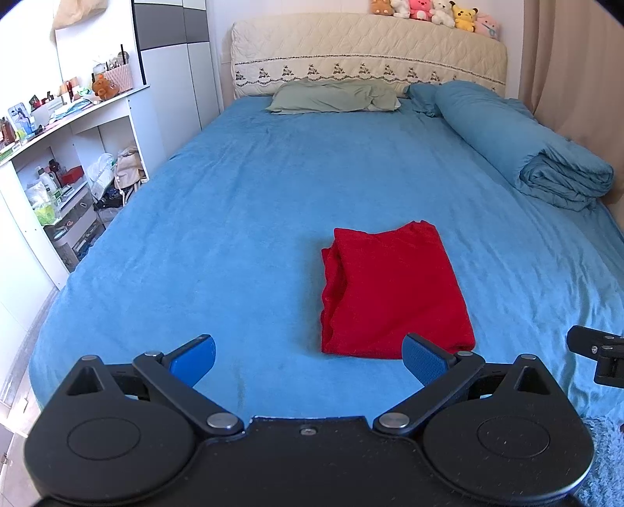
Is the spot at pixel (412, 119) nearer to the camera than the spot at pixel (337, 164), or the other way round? The spot at pixel (337, 164) is in front.
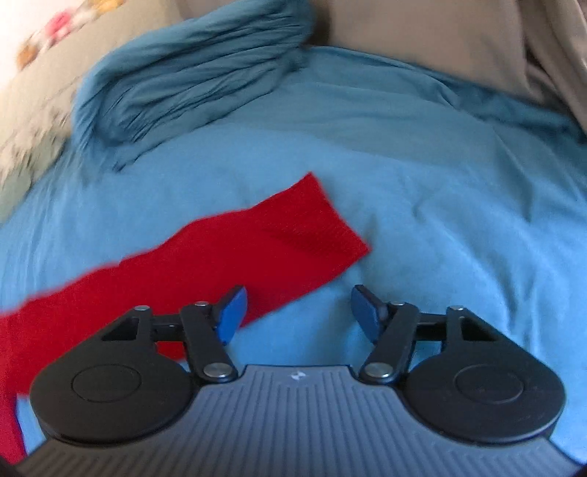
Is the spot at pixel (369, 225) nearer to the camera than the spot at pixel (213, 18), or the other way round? The spot at pixel (369, 225) is in front.
